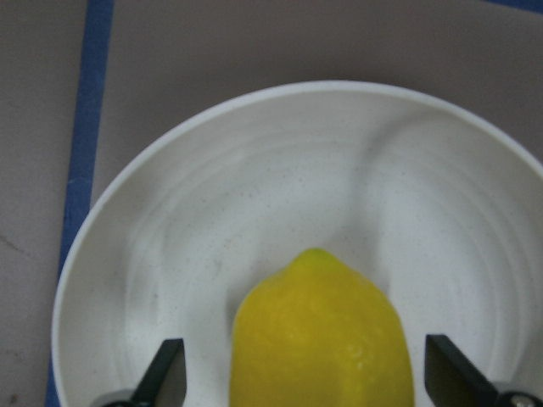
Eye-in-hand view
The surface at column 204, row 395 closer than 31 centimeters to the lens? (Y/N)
Y
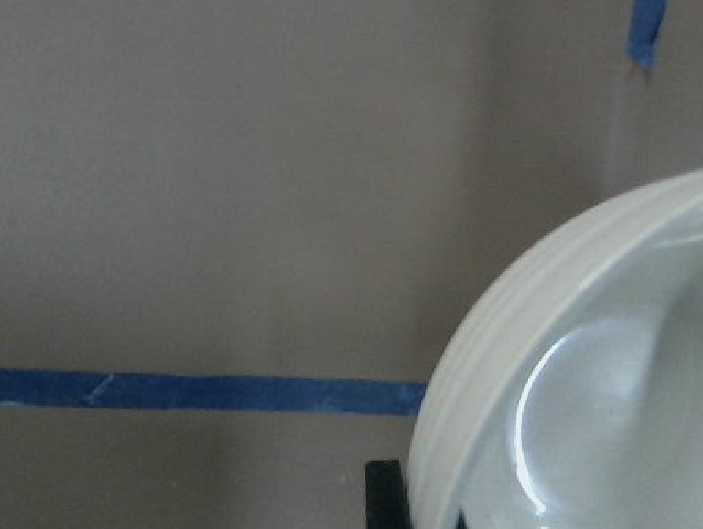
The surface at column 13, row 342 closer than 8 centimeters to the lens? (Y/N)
N
